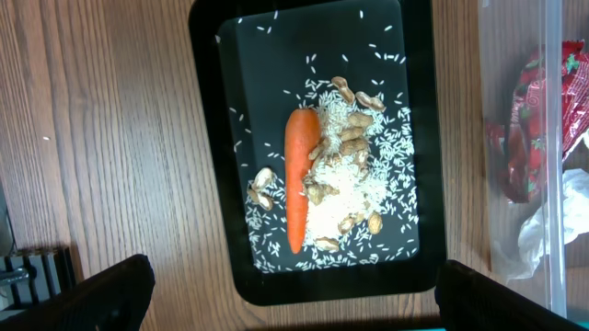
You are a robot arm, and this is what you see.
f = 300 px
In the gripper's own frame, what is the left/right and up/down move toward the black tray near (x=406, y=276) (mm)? Go 110 millimetres right and 155 millimetres down.
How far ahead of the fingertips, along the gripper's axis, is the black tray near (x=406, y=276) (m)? About 0.147 metres.
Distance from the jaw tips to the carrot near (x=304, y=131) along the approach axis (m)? Still 0.171 metres.
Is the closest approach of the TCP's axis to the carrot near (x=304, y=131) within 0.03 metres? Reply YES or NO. YES
